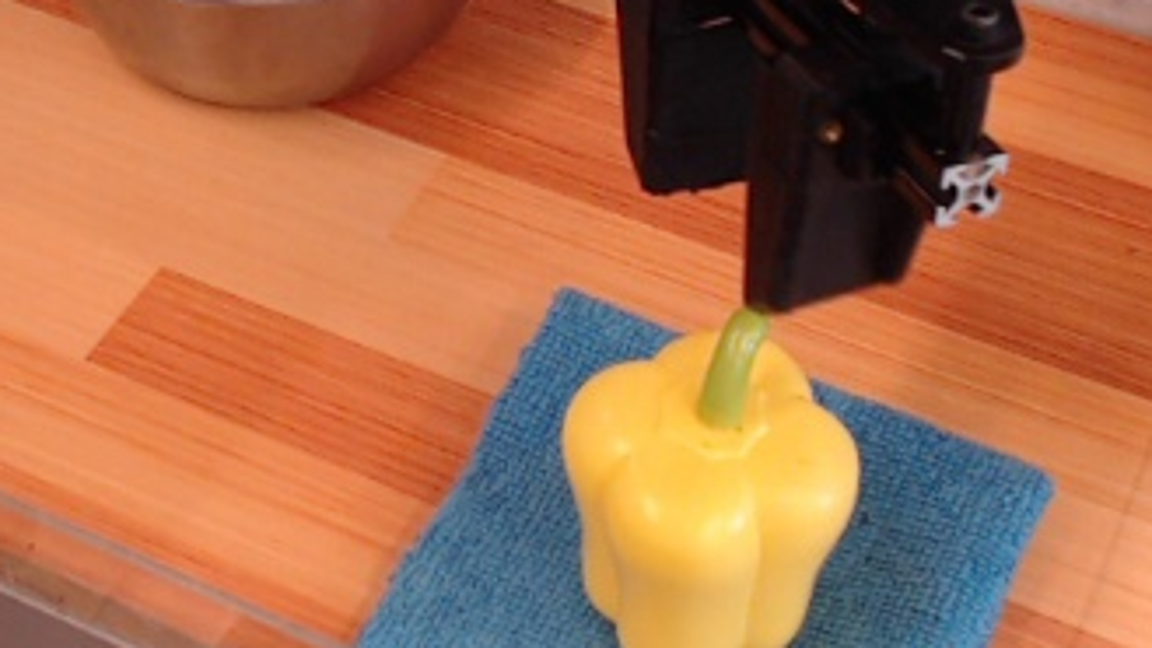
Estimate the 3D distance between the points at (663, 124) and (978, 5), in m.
0.081
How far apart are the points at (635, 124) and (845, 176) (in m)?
0.059
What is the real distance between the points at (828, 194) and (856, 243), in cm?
2.4
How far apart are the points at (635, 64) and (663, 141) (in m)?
0.015
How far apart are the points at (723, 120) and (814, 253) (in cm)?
4.1
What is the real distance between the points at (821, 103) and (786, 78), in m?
0.007
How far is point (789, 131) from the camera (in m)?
0.300
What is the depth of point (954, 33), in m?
0.273
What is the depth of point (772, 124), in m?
0.305
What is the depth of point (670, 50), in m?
0.343
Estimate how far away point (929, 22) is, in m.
0.275
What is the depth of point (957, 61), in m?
0.277
